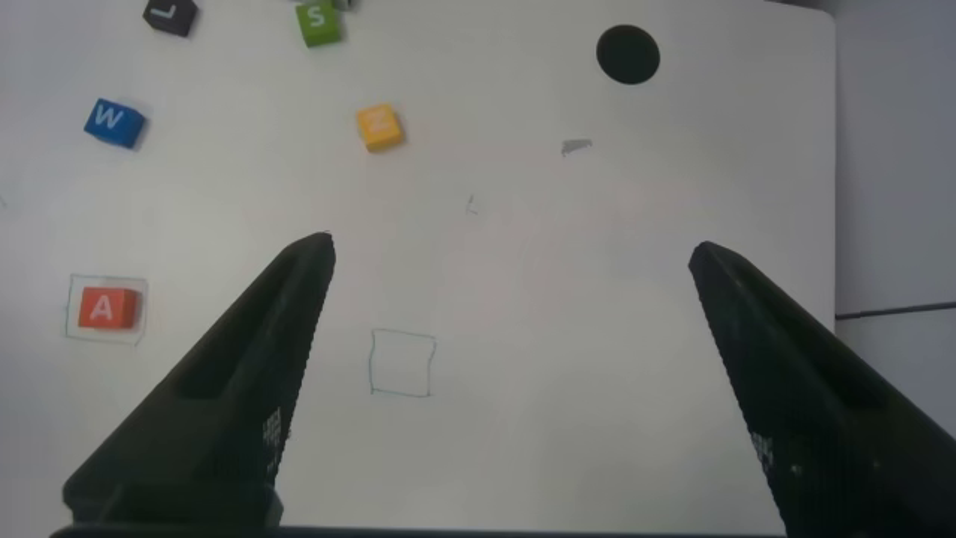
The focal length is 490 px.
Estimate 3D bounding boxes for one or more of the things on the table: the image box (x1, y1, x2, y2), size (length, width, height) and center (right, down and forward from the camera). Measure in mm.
red letter block: [78, 287, 137, 329]; [34, 28, 16]; [-275, 30, 358] mm
blue letter block: [84, 99, 145, 148]; [33, 31, 17]; [-285, -113, 379] mm
yellow letter block: [357, 103, 403, 152]; [34, 31, 16]; [-80, -114, 398] mm

